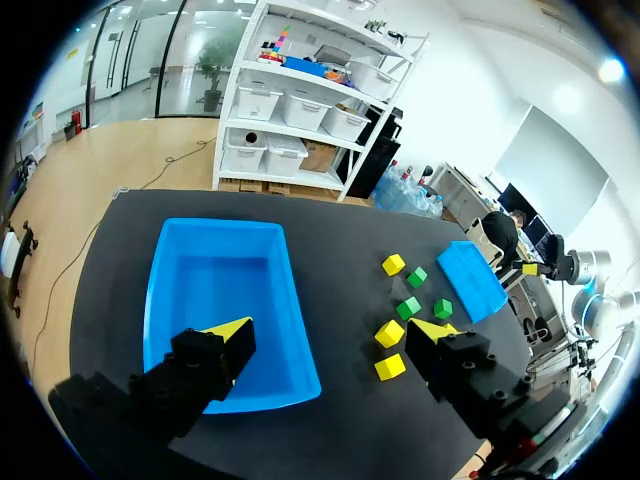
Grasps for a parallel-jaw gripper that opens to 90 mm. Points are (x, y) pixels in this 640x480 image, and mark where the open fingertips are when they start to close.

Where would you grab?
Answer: [[382, 258], [400, 276]]

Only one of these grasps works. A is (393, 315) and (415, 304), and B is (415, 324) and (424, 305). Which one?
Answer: A

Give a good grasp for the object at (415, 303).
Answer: [[401, 298], [408, 323]]

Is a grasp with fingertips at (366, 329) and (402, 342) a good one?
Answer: Yes

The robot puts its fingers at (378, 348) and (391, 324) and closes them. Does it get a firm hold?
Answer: Yes

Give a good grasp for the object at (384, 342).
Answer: [[374, 325], [396, 346]]

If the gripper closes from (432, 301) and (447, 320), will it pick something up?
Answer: Yes

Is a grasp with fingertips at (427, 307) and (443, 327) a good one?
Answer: No

